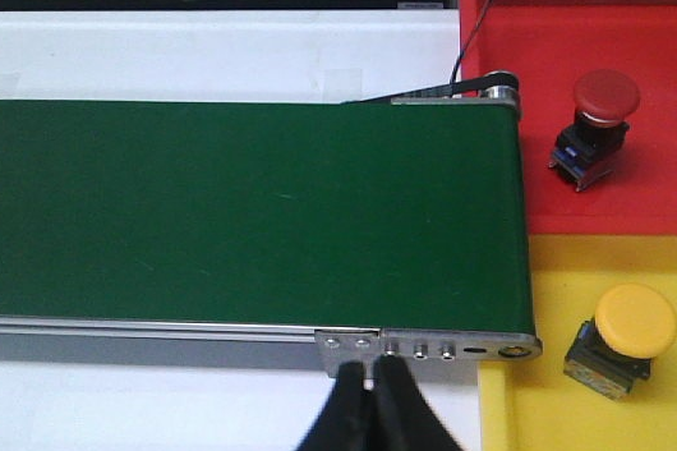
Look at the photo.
Hey, how wide's the red button located at column 607, row 96 in centimetres?
4 centimetres
What is the distance between the camera and the red button located at column 607, row 96 in centimetres?
37 centimetres
distance the yellow button located at column 635, row 320 and the red button located at column 607, row 96
Report lengths in centimetres.
14 centimetres
